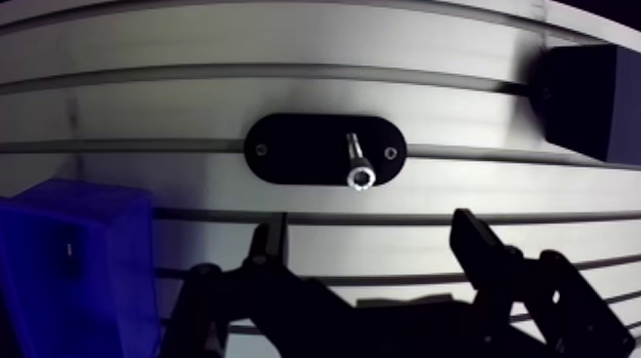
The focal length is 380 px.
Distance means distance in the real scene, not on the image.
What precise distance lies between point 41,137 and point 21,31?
8.9 cm

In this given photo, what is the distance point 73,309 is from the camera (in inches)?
10.38

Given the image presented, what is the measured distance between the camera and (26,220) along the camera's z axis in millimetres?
203

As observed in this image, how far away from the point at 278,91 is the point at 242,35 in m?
0.044

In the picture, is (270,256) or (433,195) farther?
(433,195)

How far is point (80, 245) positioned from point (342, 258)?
0.209 meters

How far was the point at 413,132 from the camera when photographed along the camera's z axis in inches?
9.71

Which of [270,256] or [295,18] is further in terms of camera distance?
[295,18]

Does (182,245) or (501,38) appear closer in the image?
(501,38)

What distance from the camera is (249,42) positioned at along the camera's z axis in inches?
8.88

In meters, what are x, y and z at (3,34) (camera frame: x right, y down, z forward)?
(-0.260, -0.121, 0.209)

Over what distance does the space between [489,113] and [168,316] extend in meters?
0.295

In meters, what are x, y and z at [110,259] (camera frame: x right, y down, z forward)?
(-0.115, 0.045, 0.180)

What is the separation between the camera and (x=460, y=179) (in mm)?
257

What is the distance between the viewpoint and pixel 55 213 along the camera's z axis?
0.582ft

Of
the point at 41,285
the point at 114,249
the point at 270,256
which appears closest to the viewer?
the point at 270,256

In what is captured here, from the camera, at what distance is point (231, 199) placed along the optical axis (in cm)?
25.3

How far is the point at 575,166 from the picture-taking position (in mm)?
260

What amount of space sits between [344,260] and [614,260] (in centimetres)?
29.3

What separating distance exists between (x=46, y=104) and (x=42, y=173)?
0.185 ft

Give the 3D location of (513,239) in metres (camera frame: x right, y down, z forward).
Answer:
(0.156, 0.048, 0.271)

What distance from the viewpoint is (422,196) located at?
259mm

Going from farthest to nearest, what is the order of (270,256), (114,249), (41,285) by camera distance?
(41,285) → (114,249) → (270,256)
